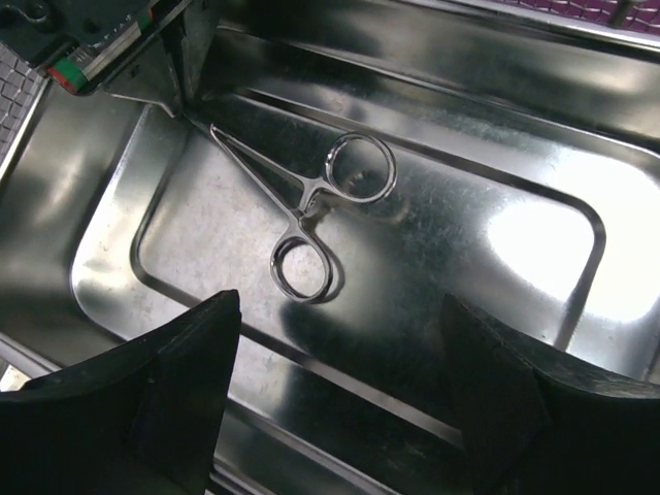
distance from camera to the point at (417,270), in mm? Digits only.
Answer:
161
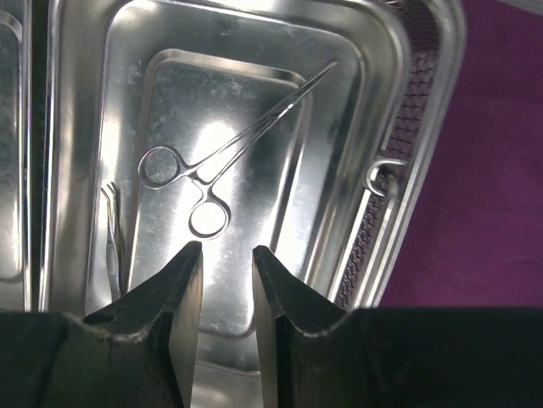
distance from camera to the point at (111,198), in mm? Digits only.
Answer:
225
